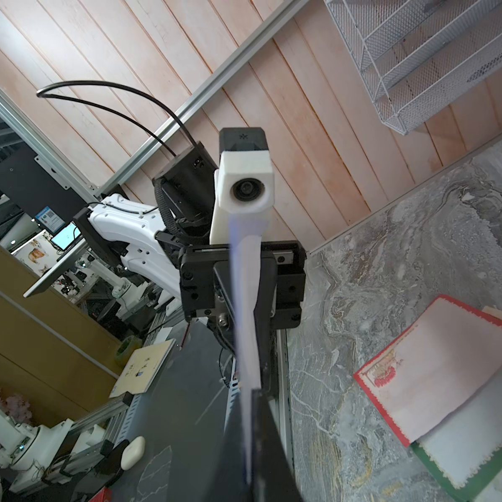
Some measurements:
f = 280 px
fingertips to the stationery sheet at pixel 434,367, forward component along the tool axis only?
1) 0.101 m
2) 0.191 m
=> 2
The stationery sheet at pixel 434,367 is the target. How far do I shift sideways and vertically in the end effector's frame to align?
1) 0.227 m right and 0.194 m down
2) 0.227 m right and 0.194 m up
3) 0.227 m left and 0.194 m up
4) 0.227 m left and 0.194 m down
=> 1
